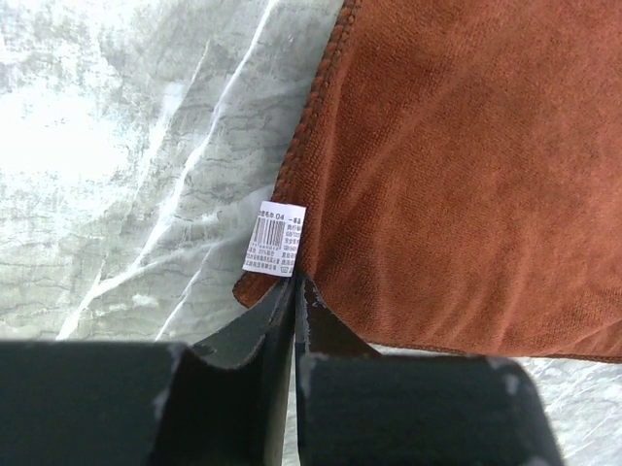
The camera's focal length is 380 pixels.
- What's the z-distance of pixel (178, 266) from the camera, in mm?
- Pixel (178, 266) sits about 137 mm away.
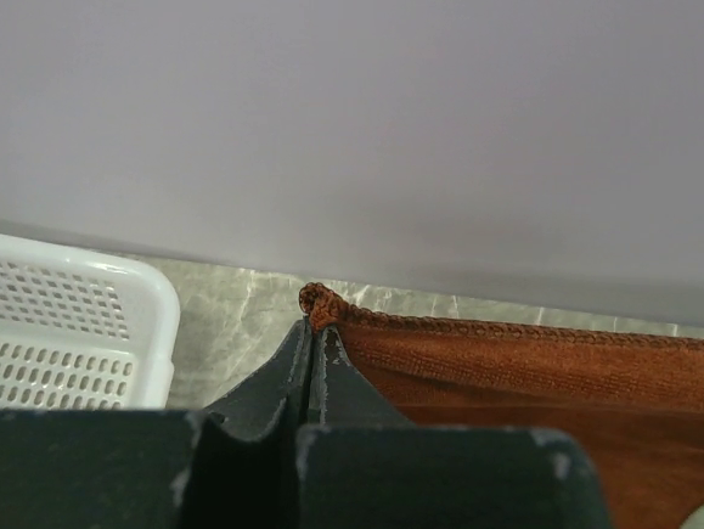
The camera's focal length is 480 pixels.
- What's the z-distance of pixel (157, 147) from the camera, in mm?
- Pixel (157, 147) sits about 283 mm away.
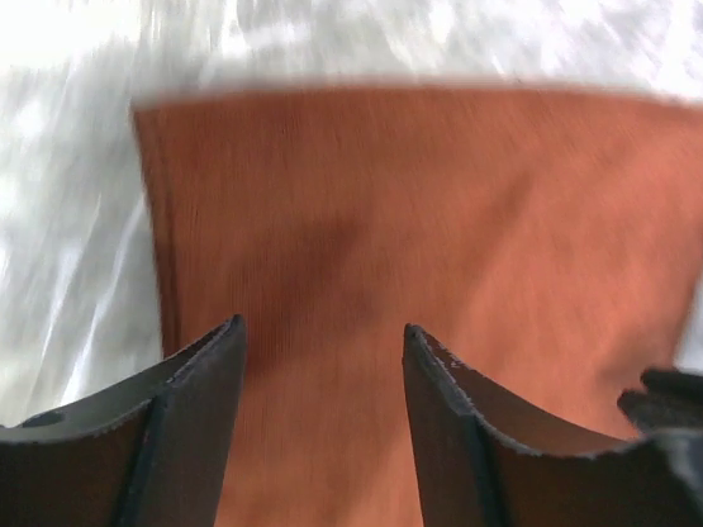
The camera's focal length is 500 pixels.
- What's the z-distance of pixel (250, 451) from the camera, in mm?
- Pixel (250, 451) sits about 184 mm away.
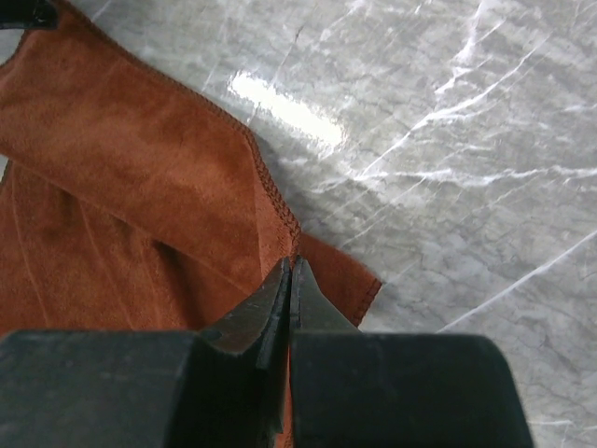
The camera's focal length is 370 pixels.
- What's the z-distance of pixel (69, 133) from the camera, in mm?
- Pixel (69, 133) sits about 237 mm away.
